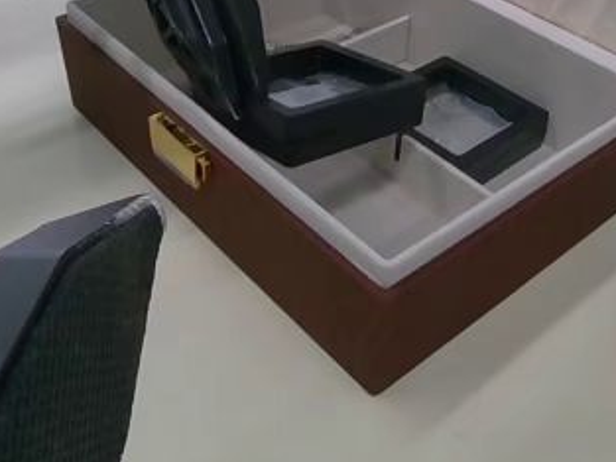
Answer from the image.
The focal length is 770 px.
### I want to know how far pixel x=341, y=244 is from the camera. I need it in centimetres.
Around 24.7 centimetres.

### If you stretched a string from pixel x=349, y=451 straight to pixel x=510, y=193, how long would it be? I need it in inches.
I'd say 4.0 inches.

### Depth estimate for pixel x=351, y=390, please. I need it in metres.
0.274 metres.

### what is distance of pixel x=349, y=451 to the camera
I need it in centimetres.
Somewhere near 25.6 centimetres.

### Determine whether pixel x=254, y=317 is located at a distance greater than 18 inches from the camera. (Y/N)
N.

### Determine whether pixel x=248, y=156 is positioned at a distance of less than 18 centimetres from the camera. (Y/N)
N.

